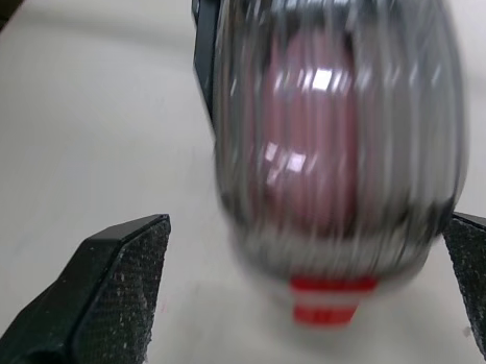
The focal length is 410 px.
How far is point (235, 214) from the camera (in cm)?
8.9
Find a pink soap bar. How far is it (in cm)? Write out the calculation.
Pixel: (310, 112)
Edge pixels: (309, 33), (309, 232)
Apparent span = 232 - 33 = 199 px
Physical span ≈ 4.2 cm
Distance from the camera = focal length · physical span / apparent span = 410 · 4.2 / 199 = 8.7 cm
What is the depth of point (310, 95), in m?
0.083
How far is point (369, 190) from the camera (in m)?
0.082
